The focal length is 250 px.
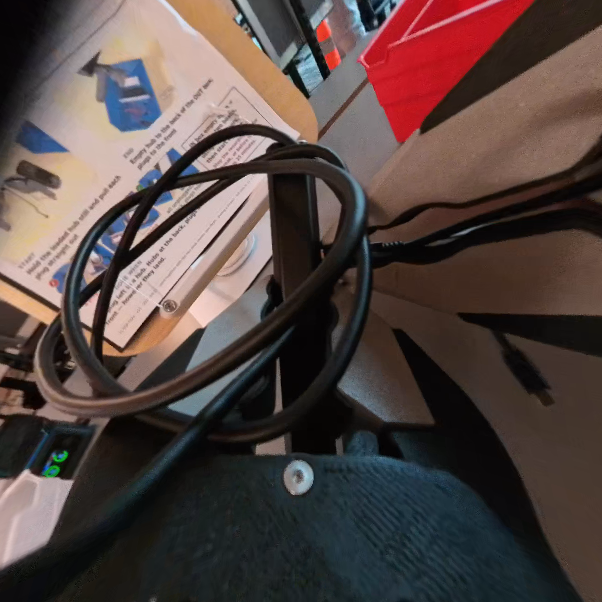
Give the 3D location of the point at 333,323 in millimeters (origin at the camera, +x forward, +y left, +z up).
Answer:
(99, -13, -9)

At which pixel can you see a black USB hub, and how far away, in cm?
(290,211), 11.9 cm

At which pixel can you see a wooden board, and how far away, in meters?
(276, 72), 0.269 meters

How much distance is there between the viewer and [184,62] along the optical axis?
0.24m

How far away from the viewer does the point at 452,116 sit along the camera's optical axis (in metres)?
0.07

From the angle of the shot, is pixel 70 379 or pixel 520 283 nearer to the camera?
pixel 520 283

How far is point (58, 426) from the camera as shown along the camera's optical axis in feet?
1.14

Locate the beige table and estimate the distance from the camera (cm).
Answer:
(488,146), 6.6 cm

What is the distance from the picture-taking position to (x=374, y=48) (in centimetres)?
26.2

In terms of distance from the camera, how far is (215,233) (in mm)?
254

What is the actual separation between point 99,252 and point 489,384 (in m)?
0.33

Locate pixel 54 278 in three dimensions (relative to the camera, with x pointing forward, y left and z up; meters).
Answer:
(0.226, 0.221, 0.020)

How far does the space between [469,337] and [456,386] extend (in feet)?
0.41

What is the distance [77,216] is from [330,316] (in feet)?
0.85

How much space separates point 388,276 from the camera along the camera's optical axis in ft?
0.33

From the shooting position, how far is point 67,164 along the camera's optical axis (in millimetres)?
224

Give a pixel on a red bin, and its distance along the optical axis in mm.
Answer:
(440, 65), 222 mm

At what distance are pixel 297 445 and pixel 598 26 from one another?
14.6 cm

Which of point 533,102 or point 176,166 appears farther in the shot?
point 176,166

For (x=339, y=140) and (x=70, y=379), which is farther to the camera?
(x=70, y=379)

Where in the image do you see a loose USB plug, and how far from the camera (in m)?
(527,374), 0.149 m

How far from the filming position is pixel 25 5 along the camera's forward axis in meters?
0.21
